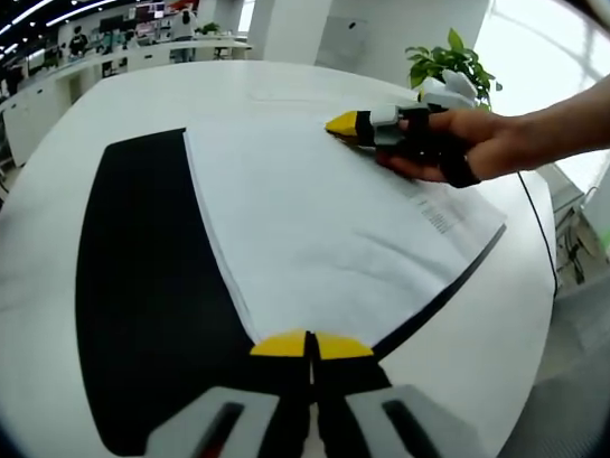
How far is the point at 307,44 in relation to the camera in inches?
88.75

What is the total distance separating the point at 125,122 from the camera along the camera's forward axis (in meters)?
0.259

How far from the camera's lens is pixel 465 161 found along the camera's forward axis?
0.599 ft

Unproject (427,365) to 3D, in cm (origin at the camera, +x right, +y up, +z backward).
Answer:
(7.9, -9.0, -12.1)

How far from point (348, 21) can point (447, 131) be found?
11.497 feet

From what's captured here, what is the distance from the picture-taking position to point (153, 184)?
0.183m

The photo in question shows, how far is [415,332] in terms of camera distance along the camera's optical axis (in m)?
0.138

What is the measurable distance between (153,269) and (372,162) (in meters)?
0.250

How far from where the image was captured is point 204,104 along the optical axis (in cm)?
33.6

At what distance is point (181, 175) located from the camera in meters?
0.198

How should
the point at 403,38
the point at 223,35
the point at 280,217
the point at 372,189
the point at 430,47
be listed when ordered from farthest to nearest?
the point at 223,35 > the point at 403,38 > the point at 430,47 > the point at 372,189 > the point at 280,217

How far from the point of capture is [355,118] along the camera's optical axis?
248mm

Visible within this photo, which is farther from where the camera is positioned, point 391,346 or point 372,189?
point 372,189

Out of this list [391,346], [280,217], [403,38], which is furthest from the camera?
[403,38]

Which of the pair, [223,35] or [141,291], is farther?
[223,35]

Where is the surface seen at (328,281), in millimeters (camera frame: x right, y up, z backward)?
(15, -34, -149)

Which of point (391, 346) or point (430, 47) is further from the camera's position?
point (430, 47)

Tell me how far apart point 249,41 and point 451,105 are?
3139 millimetres

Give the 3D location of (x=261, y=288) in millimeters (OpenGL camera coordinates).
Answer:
(-26, -36, -138)

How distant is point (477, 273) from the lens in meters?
0.189

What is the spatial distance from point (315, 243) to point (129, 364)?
0.147 meters

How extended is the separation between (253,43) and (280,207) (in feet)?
10.053

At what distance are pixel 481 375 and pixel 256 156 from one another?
11.45 inches
